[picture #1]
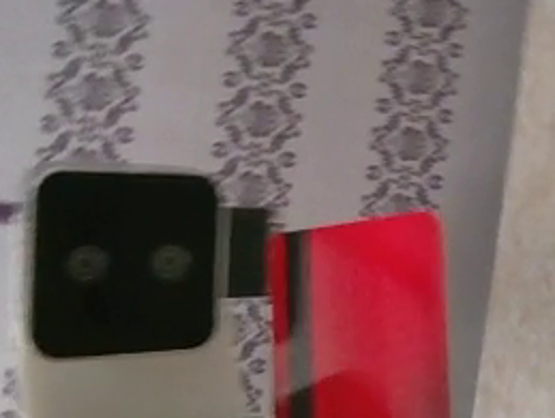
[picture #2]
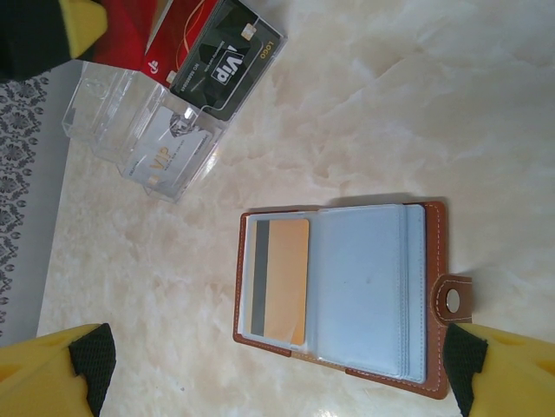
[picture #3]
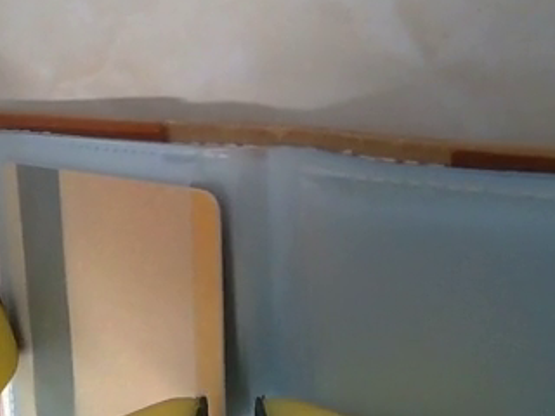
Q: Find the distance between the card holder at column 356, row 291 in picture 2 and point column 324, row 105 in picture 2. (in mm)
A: 136
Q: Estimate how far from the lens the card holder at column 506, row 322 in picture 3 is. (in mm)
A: 77
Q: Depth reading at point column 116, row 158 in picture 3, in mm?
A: 109
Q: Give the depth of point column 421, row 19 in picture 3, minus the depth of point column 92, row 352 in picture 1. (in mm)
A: -117
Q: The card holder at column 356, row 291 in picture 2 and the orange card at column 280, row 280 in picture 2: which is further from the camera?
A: orange card
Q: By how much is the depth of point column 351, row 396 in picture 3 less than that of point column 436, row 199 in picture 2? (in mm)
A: 102
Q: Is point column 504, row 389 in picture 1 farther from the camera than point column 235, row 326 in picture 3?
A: Yes.
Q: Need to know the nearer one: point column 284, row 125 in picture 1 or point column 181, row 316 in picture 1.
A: point column 181, row 316 in picture 1
